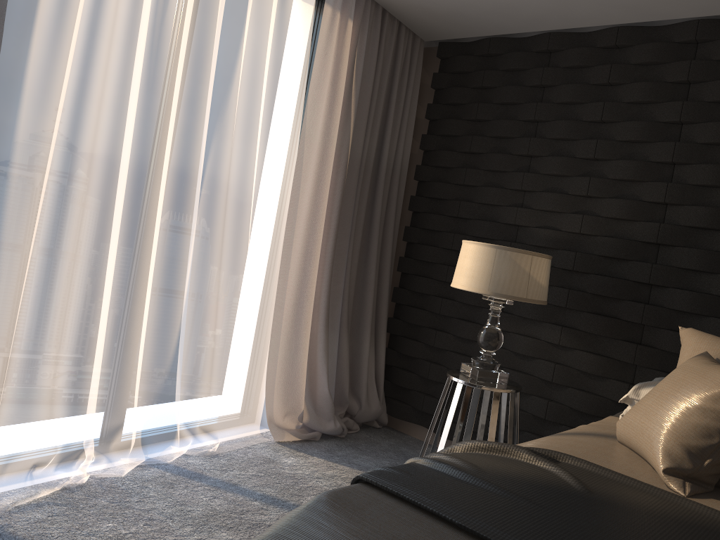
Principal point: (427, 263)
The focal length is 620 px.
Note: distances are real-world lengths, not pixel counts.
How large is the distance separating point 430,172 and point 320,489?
2010 mm

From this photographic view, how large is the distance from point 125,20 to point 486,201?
2036mm

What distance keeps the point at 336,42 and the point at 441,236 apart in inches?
50.0

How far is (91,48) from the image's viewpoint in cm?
222

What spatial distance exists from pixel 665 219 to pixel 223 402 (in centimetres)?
236

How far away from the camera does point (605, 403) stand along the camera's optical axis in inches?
121

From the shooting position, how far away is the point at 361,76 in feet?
11.6

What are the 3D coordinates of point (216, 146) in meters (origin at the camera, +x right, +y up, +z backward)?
(-0.95, 0.53, -2.78)

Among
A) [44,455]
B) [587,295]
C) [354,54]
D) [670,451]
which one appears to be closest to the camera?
[670,451]

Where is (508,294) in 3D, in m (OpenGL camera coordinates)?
(0.36, -0.13, -2.73)

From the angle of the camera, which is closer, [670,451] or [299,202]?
[670,451]

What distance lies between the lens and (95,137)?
227 cm

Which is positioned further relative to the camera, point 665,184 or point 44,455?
point 665,184

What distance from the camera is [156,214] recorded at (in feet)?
8.20

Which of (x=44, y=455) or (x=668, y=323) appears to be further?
(x=668, y=323)

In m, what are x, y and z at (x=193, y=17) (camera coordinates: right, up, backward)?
(-0.99, 1.04, -2.60)

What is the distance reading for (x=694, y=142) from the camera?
9.70 feet

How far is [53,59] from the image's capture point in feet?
6.86

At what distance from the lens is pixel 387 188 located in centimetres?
389

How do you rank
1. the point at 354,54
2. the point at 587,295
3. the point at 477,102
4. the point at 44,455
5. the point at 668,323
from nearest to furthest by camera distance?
the point at 44,455
the point at 668,323
the point at 587,295
the point at 354,54
the point at 477,102

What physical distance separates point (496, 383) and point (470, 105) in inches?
69.4

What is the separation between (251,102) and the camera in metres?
2.90

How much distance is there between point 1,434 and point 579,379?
2.50m
